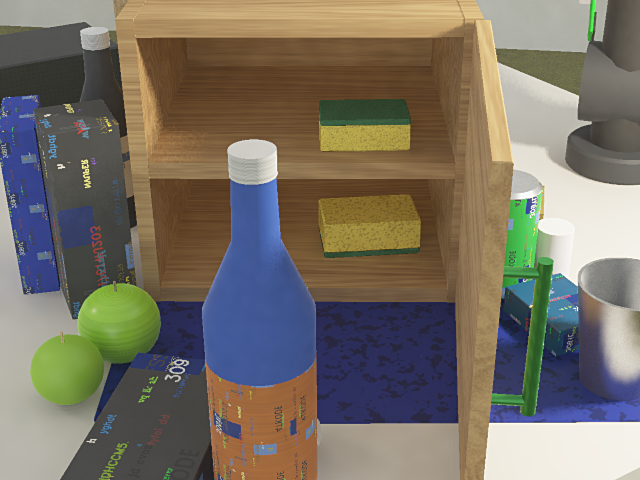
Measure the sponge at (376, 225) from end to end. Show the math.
Actual size ~ 10.8 cm
Endpoints: (319, 228), (420, 223)
Size in the image = sqrt((420 - 319)**2 + (228 - 223)**2) = 101 px
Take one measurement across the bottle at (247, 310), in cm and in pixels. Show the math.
Actual size ~ 7.4 cm
Endpoints: (202, 311), (315, 309)
Size in the image = sqrt((315 - 202)**2 + (311 - 309)**2) = 113 px
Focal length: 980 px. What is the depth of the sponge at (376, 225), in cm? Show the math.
Depth = focal length * actual size / size in the image = 980 * 10.8 / 101 = 104.8 cm
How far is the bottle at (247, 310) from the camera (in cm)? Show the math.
Depth = focal length * actual size / size in the image = 980 * 7.4 / 113 = 64.2 cm
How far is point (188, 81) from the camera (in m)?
1.143
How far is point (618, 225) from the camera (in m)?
1.156
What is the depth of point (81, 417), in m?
0.850
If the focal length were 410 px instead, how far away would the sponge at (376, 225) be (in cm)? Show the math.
Depth = focal length * actual size / size in the image = 410 * 10.8 / 101 = 43.8 cm
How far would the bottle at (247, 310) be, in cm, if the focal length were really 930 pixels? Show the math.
Depth = focal length * actual size / size in the image = 930 * 7.4 / 113 = 60.9 cm
